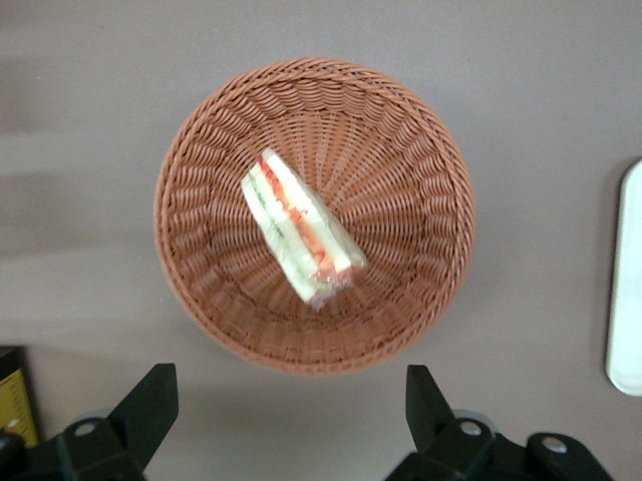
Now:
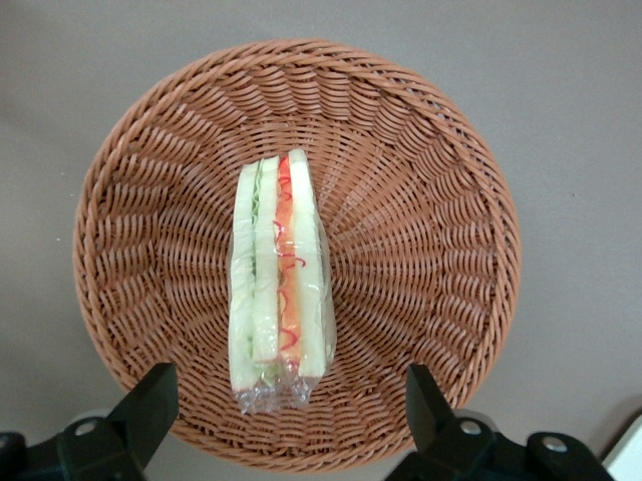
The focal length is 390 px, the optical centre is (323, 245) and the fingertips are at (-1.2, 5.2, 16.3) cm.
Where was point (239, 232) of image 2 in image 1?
[260, 219]
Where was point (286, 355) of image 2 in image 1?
[323, 264]
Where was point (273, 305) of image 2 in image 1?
[300, 243]
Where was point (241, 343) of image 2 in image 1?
[294, 275]
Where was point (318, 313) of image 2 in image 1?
[329, 232]
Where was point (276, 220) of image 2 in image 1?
[277, 198]
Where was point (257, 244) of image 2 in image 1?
[273, 218]
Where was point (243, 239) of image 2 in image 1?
[264, 221]
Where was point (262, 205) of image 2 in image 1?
[264, 195]
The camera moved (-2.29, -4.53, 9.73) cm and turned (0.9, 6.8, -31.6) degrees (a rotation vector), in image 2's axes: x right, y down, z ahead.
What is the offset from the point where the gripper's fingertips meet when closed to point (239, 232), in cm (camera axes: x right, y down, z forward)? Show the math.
Match in image 1: (260, 219)
Lens distortion: small
Corrected for the turn = (260, 219) rotated by (-0.9, -6.8, 31.6) degrees = (236, 182)
Shift in y = 182 - 232 = -50 px
Pixels from centre = 182 - 245 = -63 px
Depth = (focal length × move down - pixels from centre × move ahead) / shift = (390 × (-4.53) - (-63) × 9.73) / (-50) = (-1766.7 - (-612.99)) / (-50) = -1153.71 / (-50) = 23.1 cm
Right of the camera = (x - centre x) × depth / focal length = (239 - 323) × 23.1 / 390 = -5.0 cm
Down from the camera = (y - centre y) × depth / focal length = (232 - 245) × 23.1 / 390 = -0.8 cm
From the fingertips = (right, down, depth) - fingertips = (-5.0, -0.8, 23.1) - (-1.2, 5.2, 16.3) = (-3.8, -6.0, 6.8) cm
Would the fingertips close on that exact spot? no
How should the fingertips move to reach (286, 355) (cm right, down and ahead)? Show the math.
Match in image 1: (323, 264)
Lens distortion: small
Corrected for the turn = (323, 264) rotated by (-0.9, -6.8, 31.6) degrees = (267, 255)
Shift in y = 255 - 355 = -100 px
Pixels from centre = 255 - 245 = 10 px
Depth = (focal length × move down - pixels from centre × move ahead) / shift = (390 × (-4.53) - 10 × 9.73) / (-100) = (-1766.7 - 97.3) / (-100) = -1864 / (-100) = 18.6 cm
Right of the camera = (x - centre x) × depth / focal length = (286 - 323) × 18.6 / 390 = -1.8 cm
Down from the camera = (y - centre y) × depth / focal length = (355 - 245) × 18.6 / 390 = 5.2 cm
From the fingertips = (right, down, depth) - fingertips = (-1.8, 5.2, 18.6) - (-1.2, 5.2, 16.3) = (-0.6, 0.0, 2.3) cm
Would the fingertips close on that exact spot? no
